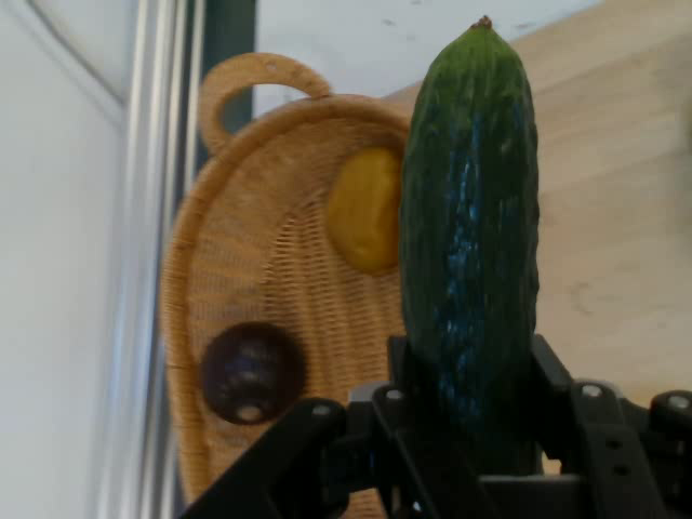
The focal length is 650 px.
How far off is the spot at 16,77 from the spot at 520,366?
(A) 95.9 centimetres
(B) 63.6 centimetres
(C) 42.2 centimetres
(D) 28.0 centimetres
B
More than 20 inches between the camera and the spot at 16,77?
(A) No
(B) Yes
B
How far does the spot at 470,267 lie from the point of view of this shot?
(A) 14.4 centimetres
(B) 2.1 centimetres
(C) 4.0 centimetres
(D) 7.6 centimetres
A
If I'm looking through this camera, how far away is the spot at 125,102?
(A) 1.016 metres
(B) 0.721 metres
B
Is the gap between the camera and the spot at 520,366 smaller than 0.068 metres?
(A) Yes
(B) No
B
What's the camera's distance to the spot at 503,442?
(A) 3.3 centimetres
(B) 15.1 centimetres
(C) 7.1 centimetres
B
